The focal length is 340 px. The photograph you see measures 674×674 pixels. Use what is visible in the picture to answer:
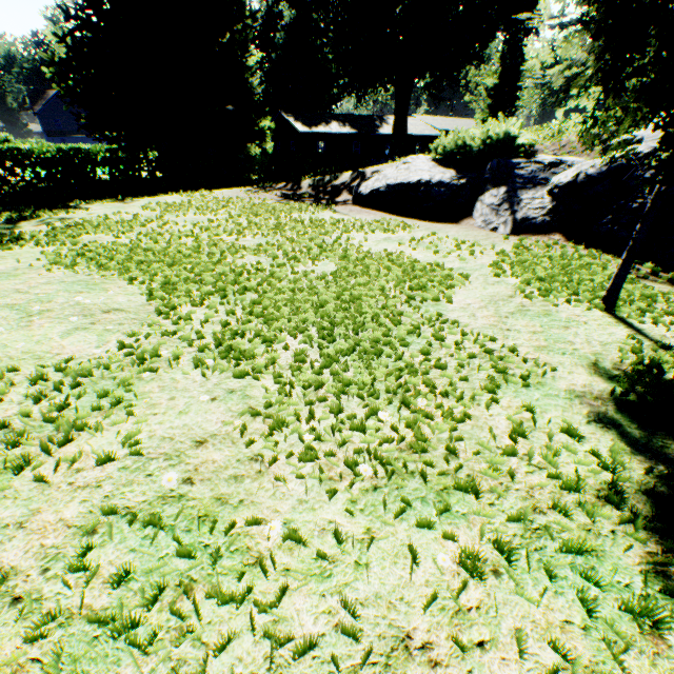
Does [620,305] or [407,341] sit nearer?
[407,341]

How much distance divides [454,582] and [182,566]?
123 cm

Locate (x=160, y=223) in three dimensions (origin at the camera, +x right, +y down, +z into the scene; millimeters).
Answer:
(-3989, -2560, 7621)

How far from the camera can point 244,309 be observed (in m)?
3.90

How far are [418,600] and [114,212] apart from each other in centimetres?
1049

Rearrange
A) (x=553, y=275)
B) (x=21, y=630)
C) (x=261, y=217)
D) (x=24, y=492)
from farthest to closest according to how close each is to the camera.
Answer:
(x=261, y=217) > (x=553, y=275) > (x=24, y=492) > (x=21, y=630)

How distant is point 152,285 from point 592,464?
5.00 m

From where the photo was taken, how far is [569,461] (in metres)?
2.11

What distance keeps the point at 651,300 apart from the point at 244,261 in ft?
18.6

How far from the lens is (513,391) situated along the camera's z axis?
2668 millimetres

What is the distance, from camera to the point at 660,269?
5.29 metres

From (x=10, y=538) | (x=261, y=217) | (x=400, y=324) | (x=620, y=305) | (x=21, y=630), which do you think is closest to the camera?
(x=21, y=630)

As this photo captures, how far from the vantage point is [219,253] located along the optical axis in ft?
19.4

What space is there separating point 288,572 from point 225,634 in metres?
0.30

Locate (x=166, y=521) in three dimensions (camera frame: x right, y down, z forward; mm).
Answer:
(-865, 940, 1714)

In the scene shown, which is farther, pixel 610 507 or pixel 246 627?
pixel 610 507

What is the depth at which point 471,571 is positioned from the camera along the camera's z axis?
5.03 feet

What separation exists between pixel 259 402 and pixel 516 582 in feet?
6.03

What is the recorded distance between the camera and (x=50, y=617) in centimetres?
133

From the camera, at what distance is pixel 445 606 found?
56.8 inches

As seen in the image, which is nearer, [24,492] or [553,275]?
[24,492]

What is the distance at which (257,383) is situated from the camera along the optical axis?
2.75 metres

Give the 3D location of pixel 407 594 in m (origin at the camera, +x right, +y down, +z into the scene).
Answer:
(0.31, 1.13, 1.48)
